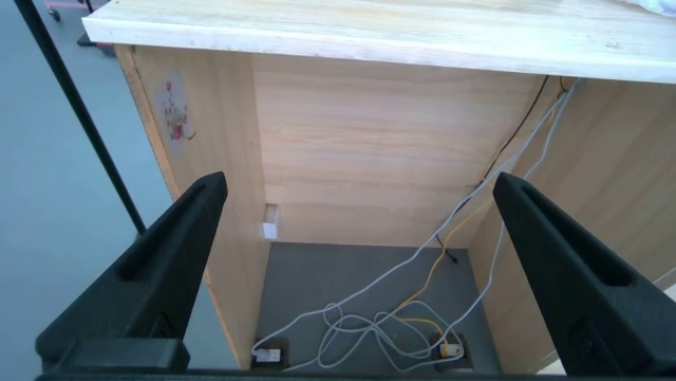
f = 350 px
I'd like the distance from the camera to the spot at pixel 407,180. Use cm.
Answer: 108cm
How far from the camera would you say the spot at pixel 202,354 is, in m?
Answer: 1.04m
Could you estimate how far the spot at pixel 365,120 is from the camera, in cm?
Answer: 92cm
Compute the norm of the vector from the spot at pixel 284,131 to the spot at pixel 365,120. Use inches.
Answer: 9in
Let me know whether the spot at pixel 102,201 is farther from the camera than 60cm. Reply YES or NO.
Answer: YES
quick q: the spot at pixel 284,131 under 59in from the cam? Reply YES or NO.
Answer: YES
